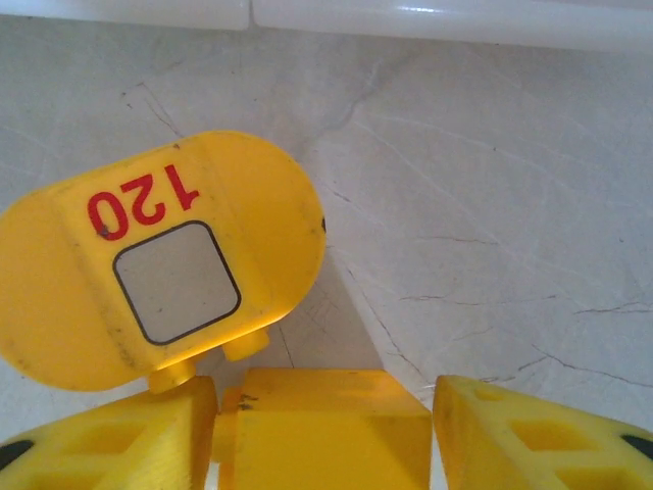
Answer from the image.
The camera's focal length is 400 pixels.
the yellow lego at (321, 429) depth	7 cm
depth at the spot at (566, 316)	12 cm
larger camera distance the spot at (533, 266) or the spot at (373, 436)	The spot at (533, 266)
the spot at (334, 473) depth value	7 cm
